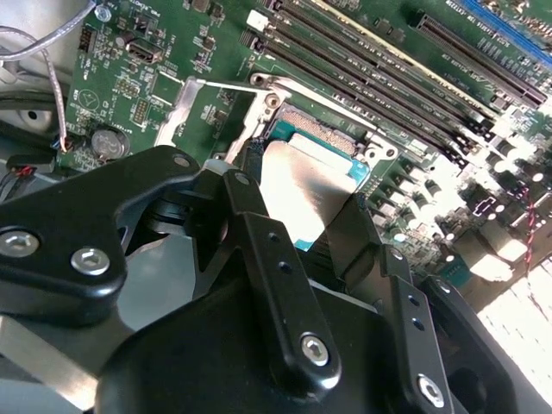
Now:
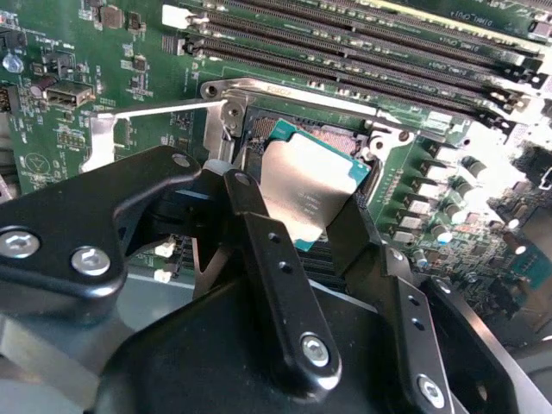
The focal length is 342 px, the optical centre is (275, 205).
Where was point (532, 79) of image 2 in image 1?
[485, 135]
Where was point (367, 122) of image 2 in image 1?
[368, 135]
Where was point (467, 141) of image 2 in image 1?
[432, 168]
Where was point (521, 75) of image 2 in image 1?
[479, 130]
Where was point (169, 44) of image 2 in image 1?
[246, 39]
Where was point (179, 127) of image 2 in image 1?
[223, 101]
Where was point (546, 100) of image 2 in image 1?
[491, 152]
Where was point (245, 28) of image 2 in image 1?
[301, 41]
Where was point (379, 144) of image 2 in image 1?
[372, 154]
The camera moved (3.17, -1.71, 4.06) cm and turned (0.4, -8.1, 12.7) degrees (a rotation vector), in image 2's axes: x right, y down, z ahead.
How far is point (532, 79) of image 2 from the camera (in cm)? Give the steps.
Match in image 1: (485, 135)
Lens distortion: small
Corrected for the turn = (485, 135) rotated by (-0.4, 8.1, -12.7) degrees = (534, 76)
Shift in y = 76 - 79 = -3 px, too small to triangulate
Estimated depth ≈ 13.8 cm
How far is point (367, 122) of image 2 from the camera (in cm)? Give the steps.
Match in image 1: (368, 135)
Lens distortion: small
Corrected for the turn = (368, 135) rotated by (-0.4, 8.1, -12.7) degrees = (403, 109)
Shift in x = 403 - 367 = 36 px
Pixels from centre = 403 - 275 = 128 px
Depth = (focal length · move right - pixels from centre · move ahead) / shift = (342 · 3.17 - 128 · 4.06) / 36 = (1084.14 - 519.68) / 36 = 564.46 / 36 = 15.7 cm
